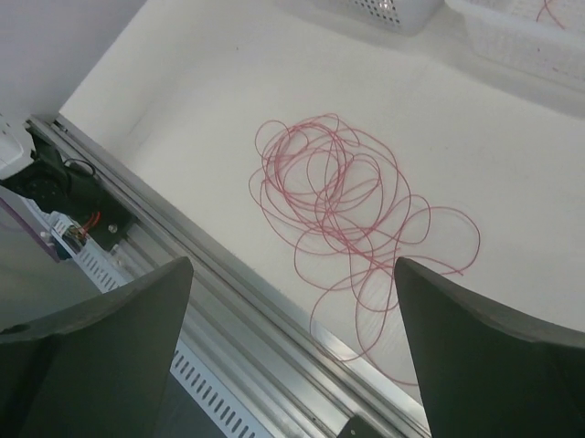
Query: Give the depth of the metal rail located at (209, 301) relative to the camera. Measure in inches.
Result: 18.7 inches
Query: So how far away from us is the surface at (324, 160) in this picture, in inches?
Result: 19.3 inches
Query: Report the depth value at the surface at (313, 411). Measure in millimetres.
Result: 394 millimetres
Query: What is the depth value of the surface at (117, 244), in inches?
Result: 21.8 inches
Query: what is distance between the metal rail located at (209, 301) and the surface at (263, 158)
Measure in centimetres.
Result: 21.4 centimetres
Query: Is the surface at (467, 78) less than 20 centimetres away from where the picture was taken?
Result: no
